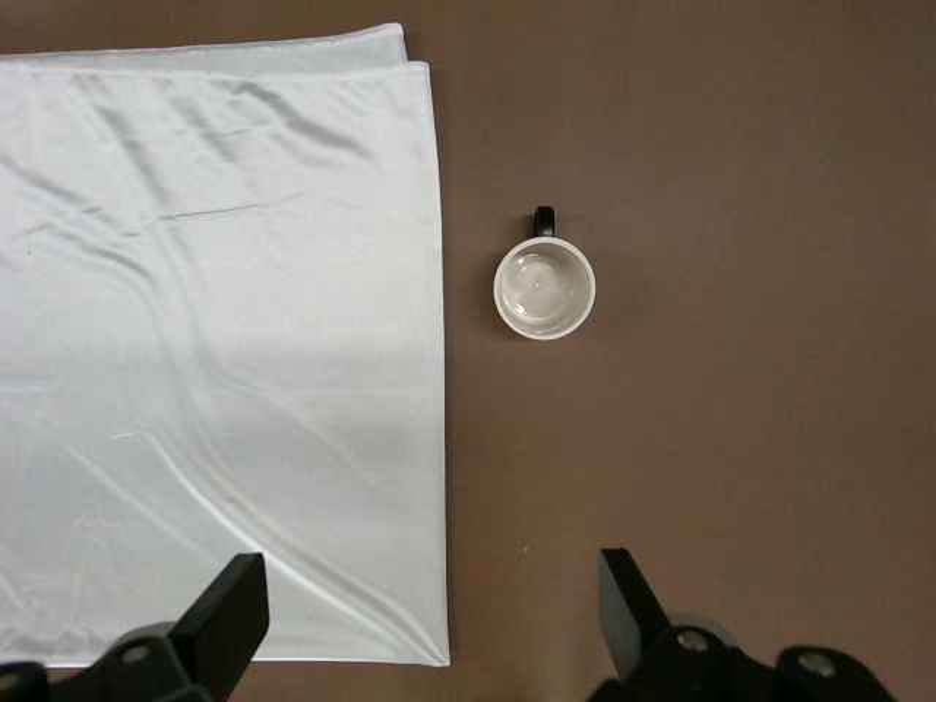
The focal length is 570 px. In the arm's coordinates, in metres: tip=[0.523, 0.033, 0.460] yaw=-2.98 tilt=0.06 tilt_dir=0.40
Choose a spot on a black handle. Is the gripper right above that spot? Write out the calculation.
Black handle: at (544, 218)
Where the gripper would land: (480, 352)
Gap right in the image: about 0.065 m
Gap up in the image: about 0.138 m
Image right, in the arm's axes = (cos(yaw), sin(yaw)) = (cos(-2.98), sin(-2.98)) = (-0.987, -0.161)
Image up, in the arm's axes = (-sin(yaw), cos(yaw)) = (0.161, -0.987)
Move = gap right * image right + gap up * image up = 0.065 * (-0.987, -0.161) + 0.138 * (0.161, -0.987) = (-0.042, -0.147) m
New position = tip + move = (0.523, 0.033) + (-0.042, -0.147) = (0.481, -0.114) m
Length of the move = sqrt((-0.042)^2 + (-0.147)^2) = 0.153 m
Lined up (within 0.02 m)? 0.153 >= 0.02, so no
